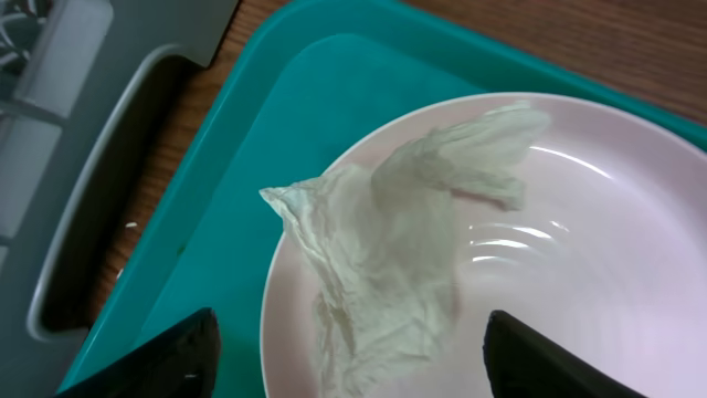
Pick whichever of the white tissue scrap at 369,217 and the plate at 588,263 is closer to the fingertips. Answer: The closer one is the white tissue scrap.
